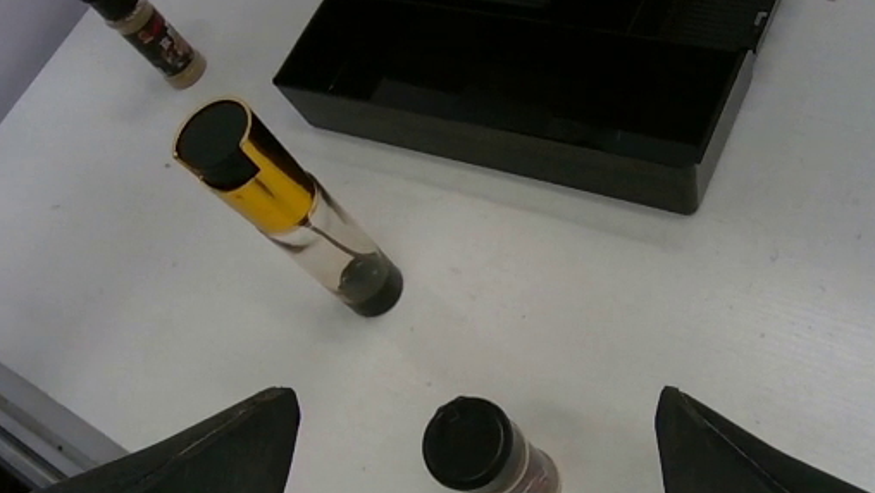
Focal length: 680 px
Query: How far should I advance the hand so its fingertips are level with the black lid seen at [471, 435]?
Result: 6.8 centimeters
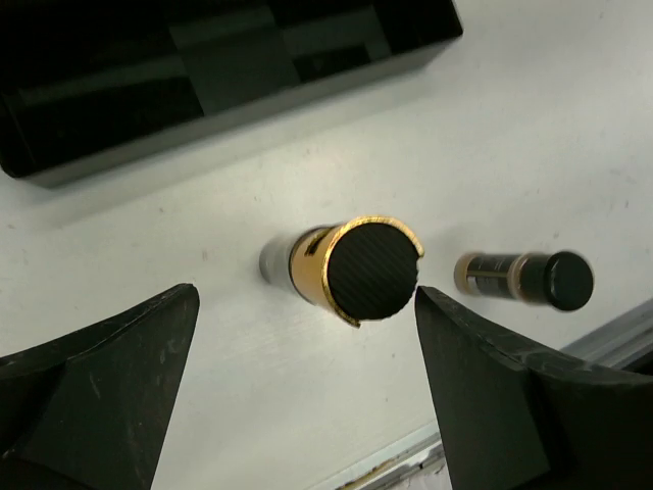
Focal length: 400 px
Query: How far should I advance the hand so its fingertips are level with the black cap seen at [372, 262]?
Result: 1.0 centimeters
